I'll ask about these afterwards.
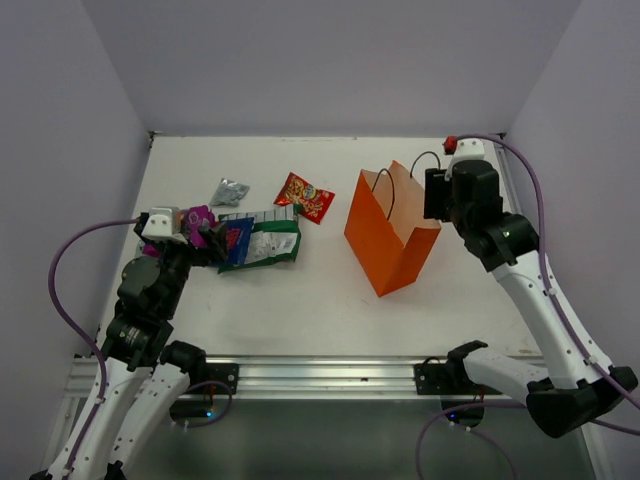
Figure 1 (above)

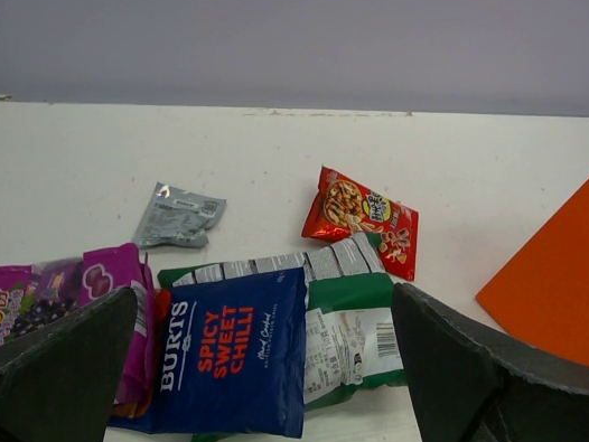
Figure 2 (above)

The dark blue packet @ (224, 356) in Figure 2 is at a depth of 35.2 centimetres.
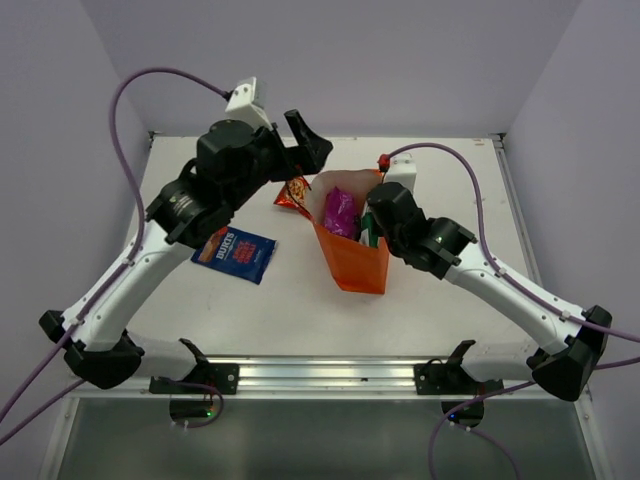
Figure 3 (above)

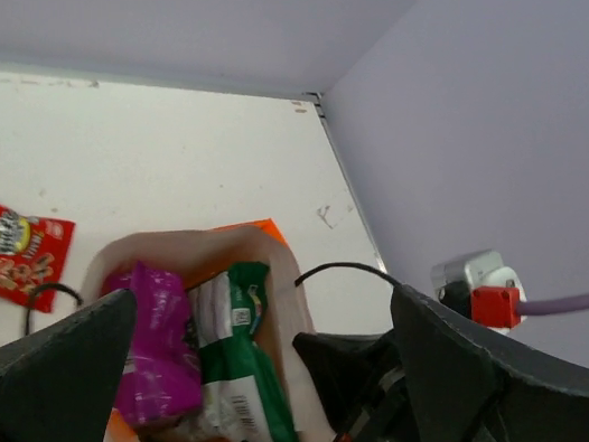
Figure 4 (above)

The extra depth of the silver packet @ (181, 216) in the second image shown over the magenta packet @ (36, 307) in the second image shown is 14.6 centimetres.
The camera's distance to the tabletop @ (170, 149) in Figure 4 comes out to 67.1 centimetres.
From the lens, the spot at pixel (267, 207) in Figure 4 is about 73.4 centimetres away.
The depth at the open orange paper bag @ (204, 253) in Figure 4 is 38.4 centimetres.
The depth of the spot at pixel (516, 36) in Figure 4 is 67.2 centimetres.
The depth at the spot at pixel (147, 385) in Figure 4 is 33.1 centimetres.
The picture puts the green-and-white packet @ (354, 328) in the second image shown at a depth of 39.2 centimetres.
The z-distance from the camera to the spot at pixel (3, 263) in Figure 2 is 44.8 centimetres.
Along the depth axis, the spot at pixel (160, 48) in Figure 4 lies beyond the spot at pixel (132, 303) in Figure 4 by 52.6 centimetres.
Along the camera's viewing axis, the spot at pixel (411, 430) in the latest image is 25.2 centimetres out.
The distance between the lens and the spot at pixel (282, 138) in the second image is 65.0 centimetres.
